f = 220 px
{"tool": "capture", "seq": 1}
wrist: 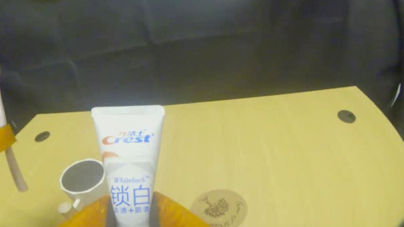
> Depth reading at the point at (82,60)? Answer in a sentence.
The point at (82,60) lies at roughly 62.9 cm from the camera.
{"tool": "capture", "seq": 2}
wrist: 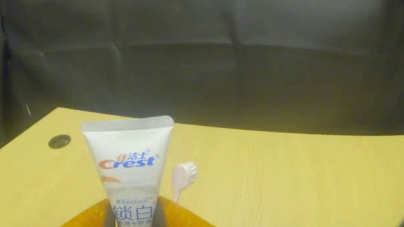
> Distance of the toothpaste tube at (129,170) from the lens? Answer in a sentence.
The camera sees the toothpaste tube at (129,170) at a depth of 9.5 cm.
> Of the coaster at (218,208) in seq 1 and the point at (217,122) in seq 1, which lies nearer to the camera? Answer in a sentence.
When the coaster at (218,208) in seq 1 and the point at (217,122) in seq 1 are compared by distance to the camera, the closer is the coaster at (218,208) in seq 1.
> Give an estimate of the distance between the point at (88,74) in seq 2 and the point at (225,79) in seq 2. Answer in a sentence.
The distance of the point at (88,74) in seq 2 from the point at (225,79) in seq 2 is about 40.8 cm.
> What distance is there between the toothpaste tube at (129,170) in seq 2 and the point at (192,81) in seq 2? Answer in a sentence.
The estimated distance from the point at (192,81) in seq 2 to the toothpaste tube at (129,170) in seq 2 is 44.5 cm.
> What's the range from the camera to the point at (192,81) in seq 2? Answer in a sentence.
The point at (192,81) in seq 2 appears at a camera distance of 52.4 cm.
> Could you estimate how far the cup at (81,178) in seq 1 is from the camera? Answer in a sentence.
The camera is separated from the cup at (81,178) in seq 1 by 27.9 cm.
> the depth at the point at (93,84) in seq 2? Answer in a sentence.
The point at (93,84) in seq 2 is at a depth of 58.7 cm.
